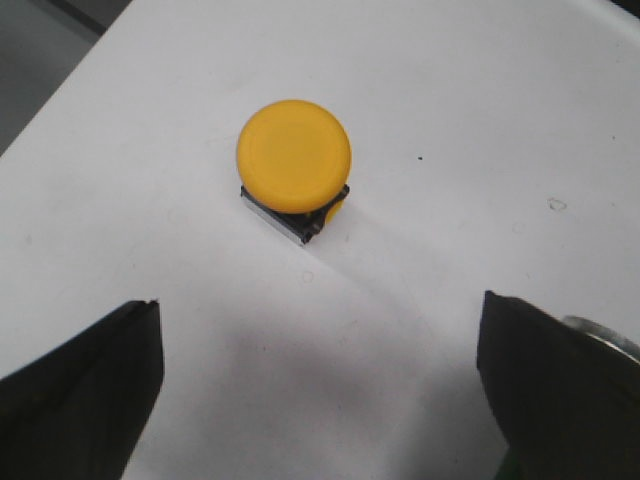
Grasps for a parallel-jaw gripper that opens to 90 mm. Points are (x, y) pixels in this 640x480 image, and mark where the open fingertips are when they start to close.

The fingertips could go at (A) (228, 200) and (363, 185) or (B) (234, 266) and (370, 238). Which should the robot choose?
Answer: A

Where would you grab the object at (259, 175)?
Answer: [[216, 177], [371, 182]]

